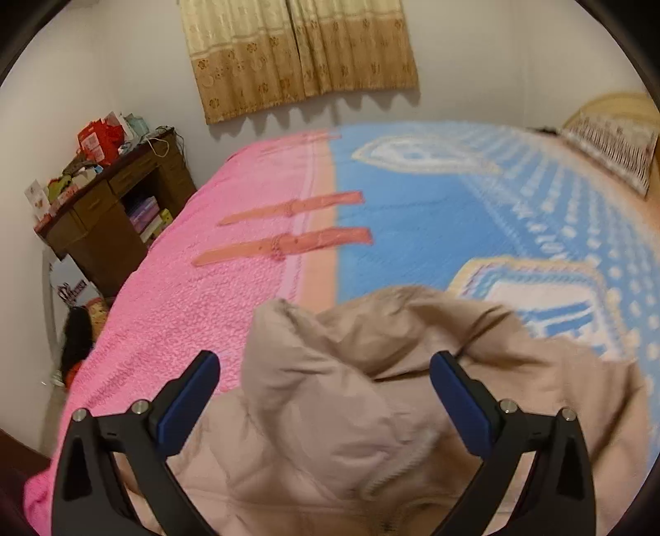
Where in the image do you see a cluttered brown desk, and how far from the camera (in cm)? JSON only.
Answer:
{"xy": [116, 215], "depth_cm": 94.6}

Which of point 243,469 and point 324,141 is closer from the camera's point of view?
point 243,469

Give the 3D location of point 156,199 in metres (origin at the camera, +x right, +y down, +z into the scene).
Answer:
(-1.147, -0.558, 1.406)

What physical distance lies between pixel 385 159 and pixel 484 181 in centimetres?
22.0

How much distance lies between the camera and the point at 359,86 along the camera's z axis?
120.1cm

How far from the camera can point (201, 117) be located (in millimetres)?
1362

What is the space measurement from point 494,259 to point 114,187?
1.55 m

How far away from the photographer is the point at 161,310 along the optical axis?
281mm

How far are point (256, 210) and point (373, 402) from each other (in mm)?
385

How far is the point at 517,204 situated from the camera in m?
0.32

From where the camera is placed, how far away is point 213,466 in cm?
12.7

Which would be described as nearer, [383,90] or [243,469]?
[243,469]

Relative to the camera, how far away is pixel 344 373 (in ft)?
0.40

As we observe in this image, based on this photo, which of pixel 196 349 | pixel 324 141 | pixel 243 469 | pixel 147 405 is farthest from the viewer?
pixel 324 141

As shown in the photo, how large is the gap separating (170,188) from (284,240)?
1.57 metres

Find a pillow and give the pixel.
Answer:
(615, 144)

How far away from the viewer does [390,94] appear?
1267 millimetres

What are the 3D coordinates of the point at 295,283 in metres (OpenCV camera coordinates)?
(-0.030, 0.003, 0.276)

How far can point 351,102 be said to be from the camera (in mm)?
1335
